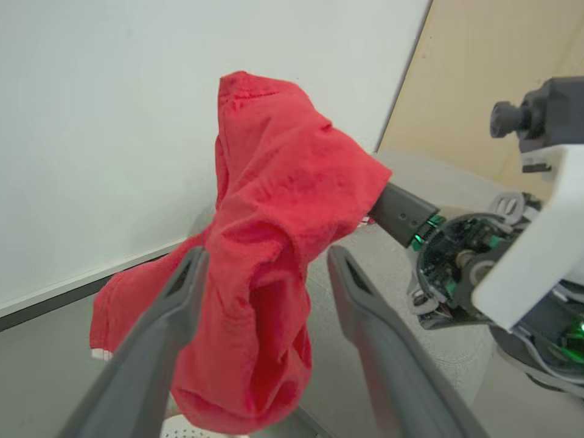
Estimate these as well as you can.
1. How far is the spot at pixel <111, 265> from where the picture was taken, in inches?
~28.0 inches
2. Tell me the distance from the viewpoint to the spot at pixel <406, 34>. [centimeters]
~144.3 centimeters
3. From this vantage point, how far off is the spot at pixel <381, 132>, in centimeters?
~175.3 centimeters
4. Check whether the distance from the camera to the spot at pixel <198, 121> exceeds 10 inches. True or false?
true
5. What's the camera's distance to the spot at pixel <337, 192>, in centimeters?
~15.2 centimeters
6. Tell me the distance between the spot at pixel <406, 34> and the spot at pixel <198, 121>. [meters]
~1.198 meters
